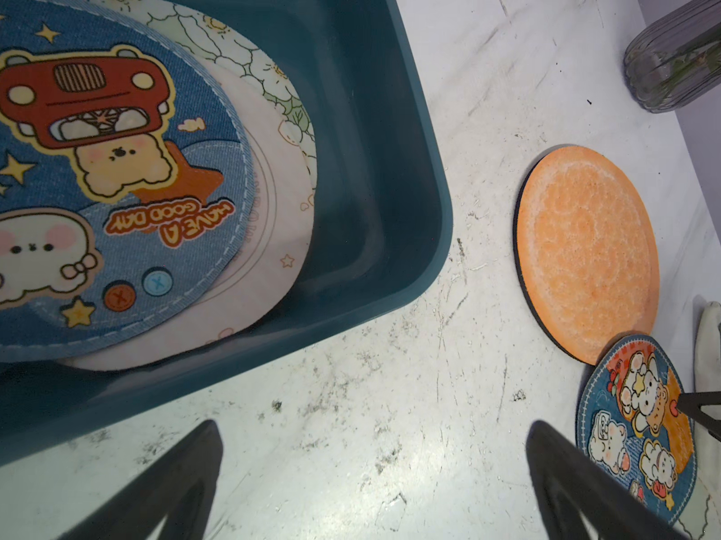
* **jaw alignment to the dark teal storage box at (x=338, y=46):** left: 3.1cm / up: 12.3cm
* **TCP approach offset of the orange coaster at (x=585, y=240):** 22.6cm
* **fingertip-to-orange coaster at (x=585, y=240) lateral offset:** right: 21.1cm
